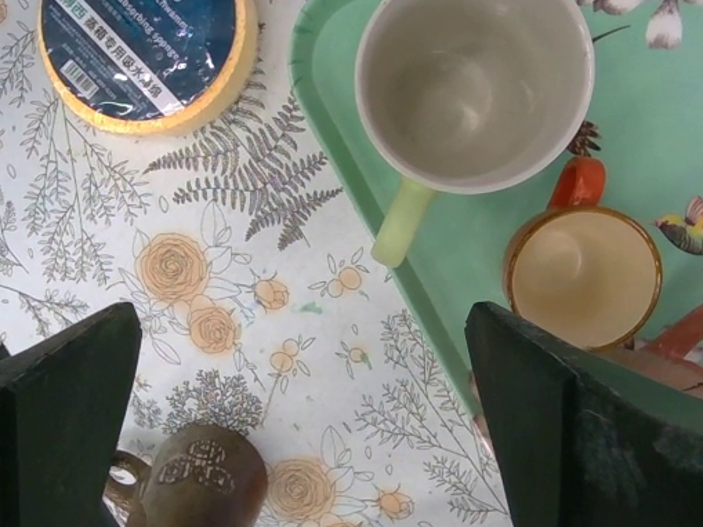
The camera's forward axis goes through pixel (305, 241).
Question: How would the fingertips need to move, in mm along the camera axes x right, y down, z forward, to reach the mug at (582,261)? Give x, y, z.
Answer: 125, -9, 118

